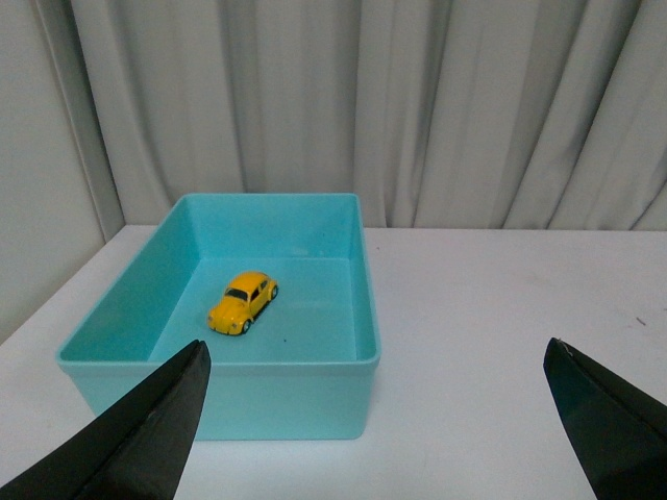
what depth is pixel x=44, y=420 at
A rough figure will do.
Approximately 0.38 metres.
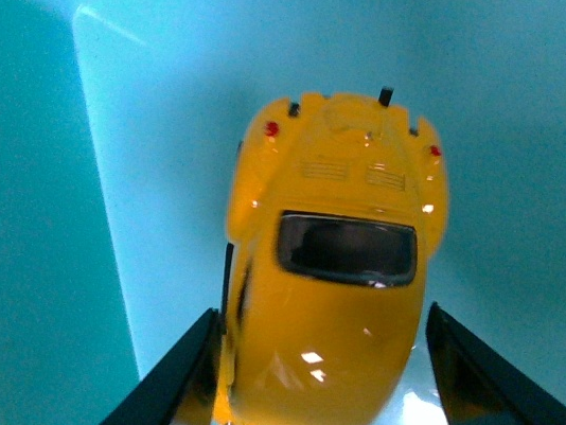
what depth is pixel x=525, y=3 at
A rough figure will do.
Approximately 0.14 metres.
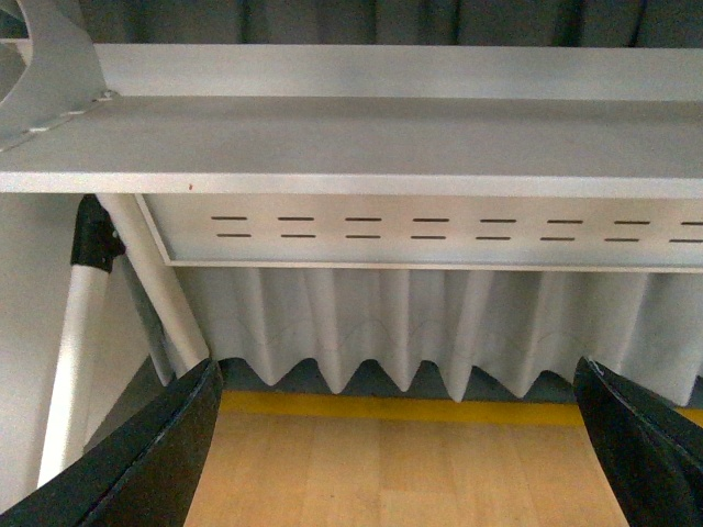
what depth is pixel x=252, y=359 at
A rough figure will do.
Approximately 0.77 metres.
